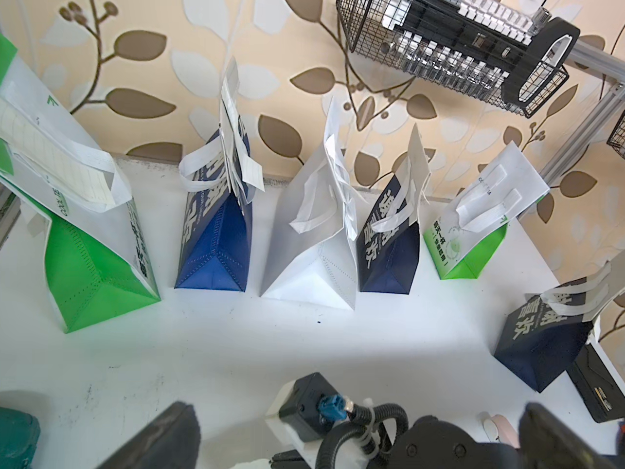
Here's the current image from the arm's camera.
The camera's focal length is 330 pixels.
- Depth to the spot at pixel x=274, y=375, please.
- 47.5 cm
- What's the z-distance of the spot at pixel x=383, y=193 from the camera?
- 58.1 cm
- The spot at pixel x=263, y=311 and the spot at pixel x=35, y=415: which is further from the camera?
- The spot at pixel x=263, y=311
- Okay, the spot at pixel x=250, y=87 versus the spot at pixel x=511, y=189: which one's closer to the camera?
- The spot at pixel x=511, y=189
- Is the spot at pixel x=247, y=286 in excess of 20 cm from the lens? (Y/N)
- Y
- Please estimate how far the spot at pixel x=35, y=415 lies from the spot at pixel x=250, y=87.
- 53.2 cm
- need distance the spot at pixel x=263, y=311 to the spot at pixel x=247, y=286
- 5.0 cm
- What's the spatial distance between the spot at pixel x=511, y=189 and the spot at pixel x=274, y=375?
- 49.5 cm
